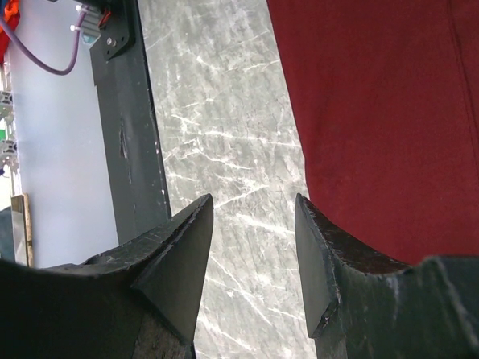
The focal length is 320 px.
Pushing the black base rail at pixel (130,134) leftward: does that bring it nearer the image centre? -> no
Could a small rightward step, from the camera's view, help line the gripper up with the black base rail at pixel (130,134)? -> no
